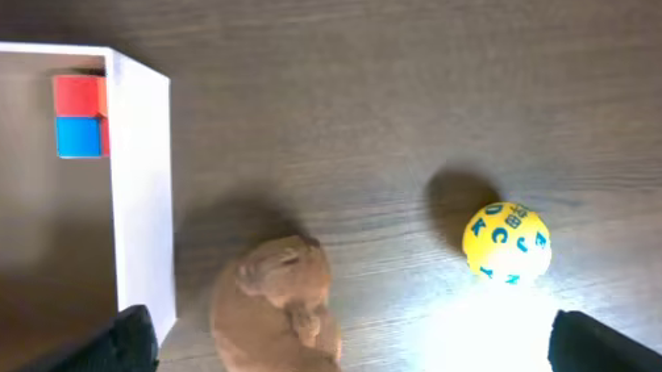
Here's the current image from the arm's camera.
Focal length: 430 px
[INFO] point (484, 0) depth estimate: 0.336 m.
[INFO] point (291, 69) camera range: 0.327 m.
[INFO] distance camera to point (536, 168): 0.355 m.
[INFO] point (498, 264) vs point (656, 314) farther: Point (656, 314).
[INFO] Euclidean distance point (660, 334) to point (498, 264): 0.226 m.
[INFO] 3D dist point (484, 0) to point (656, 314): 0.329 m.
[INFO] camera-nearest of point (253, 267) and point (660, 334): Point (253, 267).
